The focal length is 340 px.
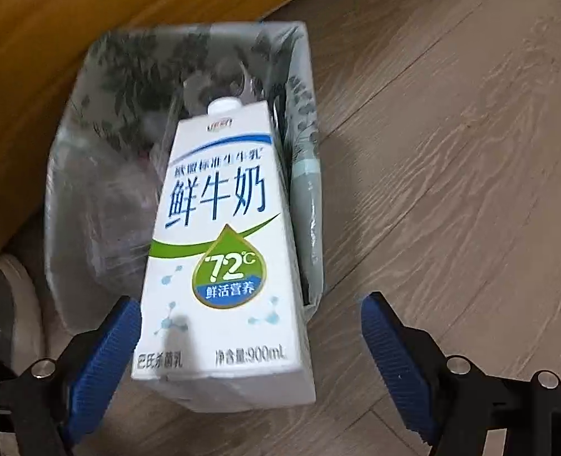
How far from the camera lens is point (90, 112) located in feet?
0.95

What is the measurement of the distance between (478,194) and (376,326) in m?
0.42

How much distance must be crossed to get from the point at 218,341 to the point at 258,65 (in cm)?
25.3

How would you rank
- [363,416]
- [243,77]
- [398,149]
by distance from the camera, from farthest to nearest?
[398,149] > [363,416] > [243,77]

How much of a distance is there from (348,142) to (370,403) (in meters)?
0.35

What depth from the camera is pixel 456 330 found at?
396 millimetres

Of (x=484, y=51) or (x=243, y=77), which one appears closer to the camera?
(x=243, y=77)

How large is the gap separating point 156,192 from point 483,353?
1.533 feet

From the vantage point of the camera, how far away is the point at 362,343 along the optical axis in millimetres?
405

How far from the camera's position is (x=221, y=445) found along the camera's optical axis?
15.23 inches

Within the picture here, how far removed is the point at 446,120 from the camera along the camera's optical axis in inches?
17.99

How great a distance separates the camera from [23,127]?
0.29 m

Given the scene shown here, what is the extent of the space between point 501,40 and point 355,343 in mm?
604

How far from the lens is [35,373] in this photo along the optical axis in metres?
0.07

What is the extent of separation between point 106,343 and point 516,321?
50.1 cm

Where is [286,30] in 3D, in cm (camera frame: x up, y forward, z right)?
(17.3, 26.6, 0.8)

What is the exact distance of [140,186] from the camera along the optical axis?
353 mm

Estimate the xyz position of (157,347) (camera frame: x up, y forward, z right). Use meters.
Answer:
(-0.057, 0.147, -0.057)

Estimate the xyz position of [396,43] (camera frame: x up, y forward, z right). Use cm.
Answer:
(30.5, 49.2, 20.2)

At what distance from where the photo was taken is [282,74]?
0.28 meters

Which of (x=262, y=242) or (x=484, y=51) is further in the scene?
(x=484, y=51)

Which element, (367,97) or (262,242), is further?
(367,97)

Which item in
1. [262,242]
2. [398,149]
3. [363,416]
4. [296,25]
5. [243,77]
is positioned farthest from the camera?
[398,149]
